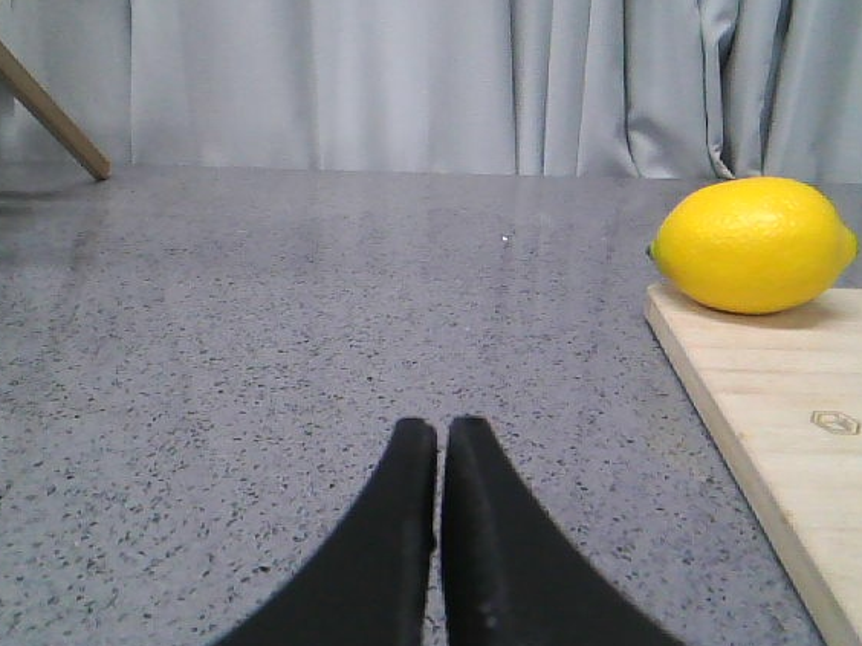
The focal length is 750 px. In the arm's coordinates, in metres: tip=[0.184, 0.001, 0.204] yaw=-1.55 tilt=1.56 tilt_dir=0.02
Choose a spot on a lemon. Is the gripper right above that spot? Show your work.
Lemon: at (755, 243)
Spot straight below the gripper: below the picture
Offset right in the picture ≈ 0.148 m
Offset up in the picture ≈ 0.225 m
Picture right, in the arm's axes = (cos(yaw), sin(yaw)) = (cos(-1.55), sin(-1.55)) = (0.021, -1.000)
Picture up, in the arm's axes = (-sin(yaw), cos(yaw)) = (1.000, 0.021)
Move = offset right * picture right + offset up * picture up = 0.148 * (0.021, -1.000) + 0.225 * (1.000, 0.021) = (0.228, -0.143) m
New position = tip + move = (0.184, 0.001) + (0.228, -0.143) = (0.412, -0.142) m
Distance to move = sqrt(0.228^2 + (-0.143)^2) = 0.269 m
Lined up (within 0.02 m)? 0.269 >= 0.02, so no
